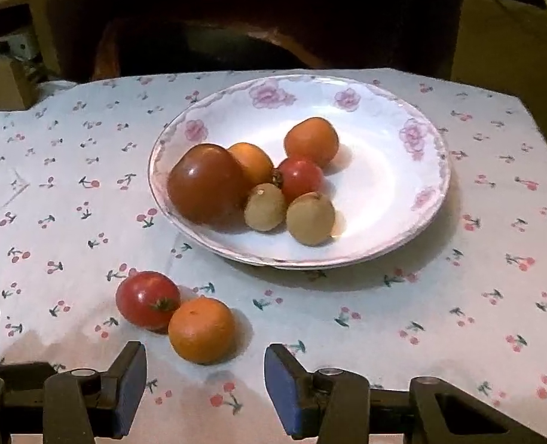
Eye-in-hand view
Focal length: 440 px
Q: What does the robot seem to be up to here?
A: Sorting or moving fruit
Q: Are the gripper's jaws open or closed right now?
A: Open
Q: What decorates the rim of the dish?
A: The rim has a pinkish floral pattern.
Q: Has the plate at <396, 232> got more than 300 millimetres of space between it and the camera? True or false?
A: false
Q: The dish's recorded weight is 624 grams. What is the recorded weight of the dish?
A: The dish's recorded weight is 624 grams.
